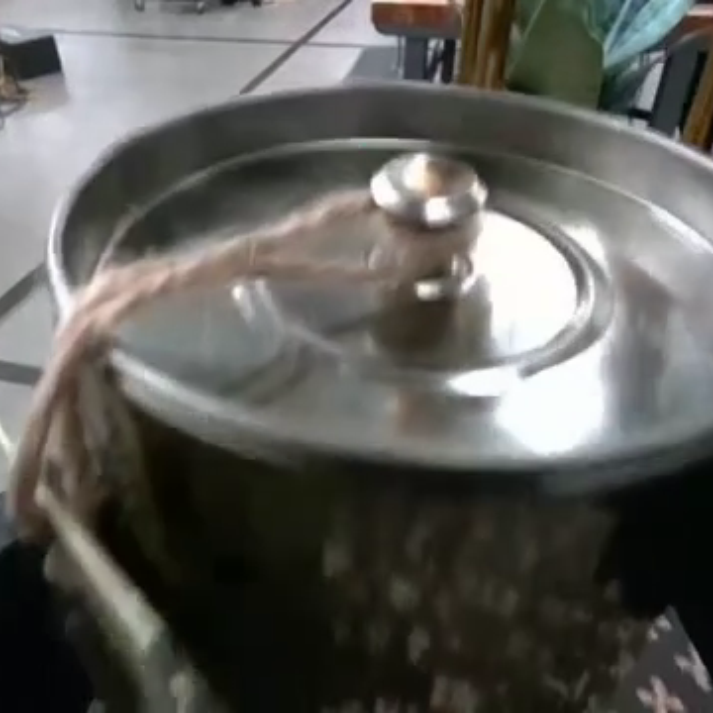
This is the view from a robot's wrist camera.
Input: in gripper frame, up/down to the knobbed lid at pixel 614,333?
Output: Roughly 0.024 metres up.
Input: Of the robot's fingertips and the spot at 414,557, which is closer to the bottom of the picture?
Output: The spot at 414,557 is closer to the bottom edge than the robot's fingertips.
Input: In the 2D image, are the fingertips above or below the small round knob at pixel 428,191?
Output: The fingertips appear below the small round knob at pixel 428,191 in the 2D image.
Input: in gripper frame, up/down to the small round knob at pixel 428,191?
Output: Roughly 0.046 metres up.
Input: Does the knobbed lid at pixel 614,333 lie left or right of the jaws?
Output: Right for the knobbed lid at pixel 614,333.
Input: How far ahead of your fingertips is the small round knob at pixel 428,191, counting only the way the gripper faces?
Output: About 0.008 metres.
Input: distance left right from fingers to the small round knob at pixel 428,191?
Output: I'd say 0.004 metres to the right.
